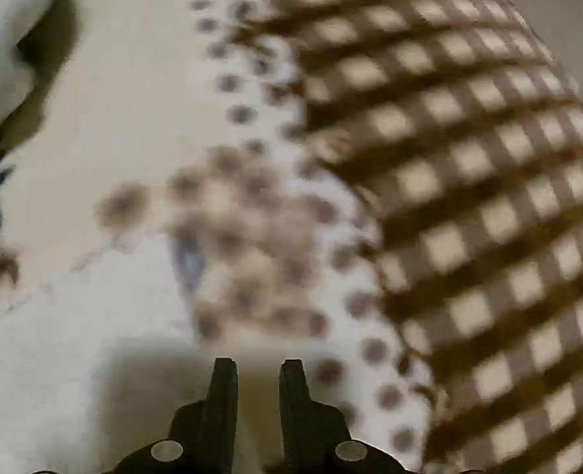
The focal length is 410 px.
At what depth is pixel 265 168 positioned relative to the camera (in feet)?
0.624

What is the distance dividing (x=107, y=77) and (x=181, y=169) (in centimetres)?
8.3

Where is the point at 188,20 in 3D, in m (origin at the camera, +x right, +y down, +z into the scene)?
(-0.059, -0.132, 0.217)

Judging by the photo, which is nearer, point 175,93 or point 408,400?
point 408,400

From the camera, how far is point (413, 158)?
7.37 inches

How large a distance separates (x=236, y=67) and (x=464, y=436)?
211 mm

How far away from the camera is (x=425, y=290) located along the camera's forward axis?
0.169 m

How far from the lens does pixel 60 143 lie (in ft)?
0.645

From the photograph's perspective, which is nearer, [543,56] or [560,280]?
[560,280]

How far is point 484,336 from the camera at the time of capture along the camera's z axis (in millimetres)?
162

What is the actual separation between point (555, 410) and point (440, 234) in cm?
10.2

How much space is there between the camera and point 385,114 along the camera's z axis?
7.65 inches

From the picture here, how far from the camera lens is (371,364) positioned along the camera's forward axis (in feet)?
0.537

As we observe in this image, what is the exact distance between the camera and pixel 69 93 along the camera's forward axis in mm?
207

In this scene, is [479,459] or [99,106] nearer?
[479,459]

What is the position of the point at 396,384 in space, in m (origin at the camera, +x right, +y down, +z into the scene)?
(0.044, 0.060, 0.158)

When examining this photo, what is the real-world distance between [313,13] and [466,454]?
239mm
